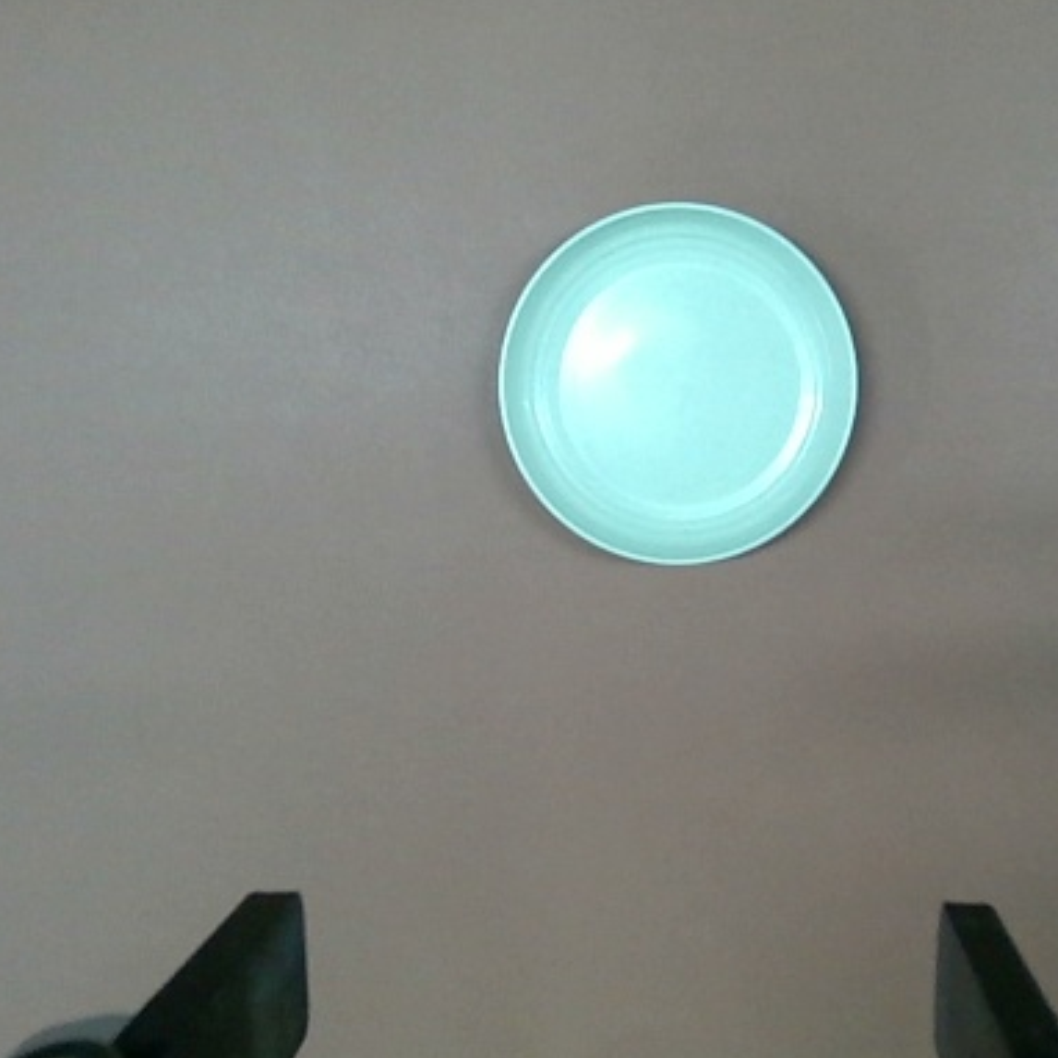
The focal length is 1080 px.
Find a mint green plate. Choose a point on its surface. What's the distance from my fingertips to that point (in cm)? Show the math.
Where the fingertips would meet: pixel (625, 955), depth ≈ 16.4 cm
Mint green plate: pixel (679, 355), depth ≈ 61.3 cm
Forward = object depth - fingertip depth = 61.3 - 16.4 = 44.9 cm
Right of the fingertips ≈ 0.3 cm
Down from the fingertips ≈ -17.2 cm
Distance = sqrt(forward^2 + right^2 + down^2) = sqrt(44.9^2 + 0.3^2 + (-17.2)^2) = 48.1 cm
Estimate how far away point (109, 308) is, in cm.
62.2
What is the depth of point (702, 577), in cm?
63.8
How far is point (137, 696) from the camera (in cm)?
65.6
